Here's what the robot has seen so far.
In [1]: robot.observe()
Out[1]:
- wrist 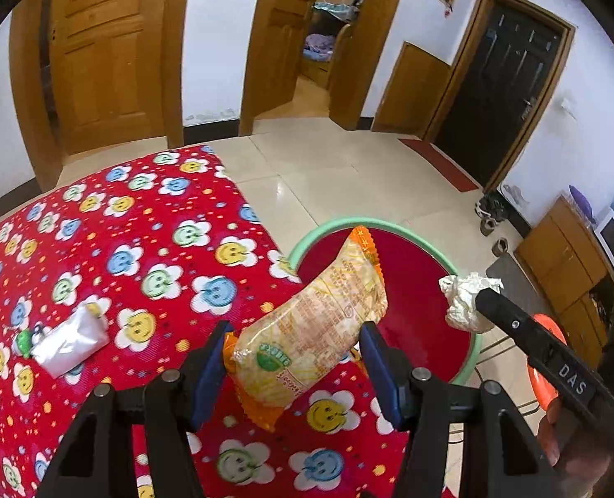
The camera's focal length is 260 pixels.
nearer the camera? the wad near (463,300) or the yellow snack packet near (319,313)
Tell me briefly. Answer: The yellow snack packet sits closer.
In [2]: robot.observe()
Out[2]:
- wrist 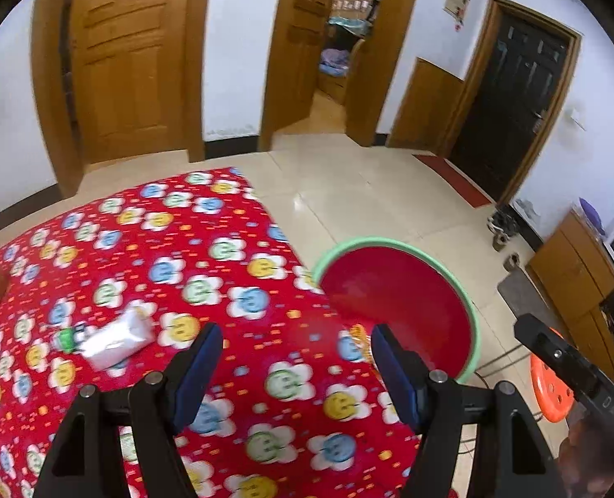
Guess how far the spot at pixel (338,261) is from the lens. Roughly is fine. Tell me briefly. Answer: Approximately 341 mm.
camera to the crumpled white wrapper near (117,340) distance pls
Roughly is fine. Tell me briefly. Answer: Looks like 158 mm.
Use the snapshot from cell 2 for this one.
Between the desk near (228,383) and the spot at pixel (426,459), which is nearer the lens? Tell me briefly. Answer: It's the spot at pixel (426,459).
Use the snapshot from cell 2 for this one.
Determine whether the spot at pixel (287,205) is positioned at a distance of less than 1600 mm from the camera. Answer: Yes
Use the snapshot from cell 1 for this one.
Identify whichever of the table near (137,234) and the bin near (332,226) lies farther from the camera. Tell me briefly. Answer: The bin, it's more distant.
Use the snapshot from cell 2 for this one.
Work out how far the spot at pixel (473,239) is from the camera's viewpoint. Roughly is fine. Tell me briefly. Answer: The depth is 1383 mm.
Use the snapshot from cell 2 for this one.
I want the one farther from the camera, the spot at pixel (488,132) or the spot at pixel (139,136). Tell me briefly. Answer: The spot at pixel (488,132).
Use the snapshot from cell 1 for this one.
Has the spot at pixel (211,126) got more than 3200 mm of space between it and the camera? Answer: No
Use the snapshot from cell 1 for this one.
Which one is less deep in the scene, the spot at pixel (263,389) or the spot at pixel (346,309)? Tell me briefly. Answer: The spot at pixel (263,389).
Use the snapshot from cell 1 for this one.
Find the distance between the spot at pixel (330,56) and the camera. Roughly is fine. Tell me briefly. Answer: Somewhere near 2508 mm.
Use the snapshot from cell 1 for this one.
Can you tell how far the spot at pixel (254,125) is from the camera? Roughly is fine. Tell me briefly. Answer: It's roughly 1608 mm from the lens.
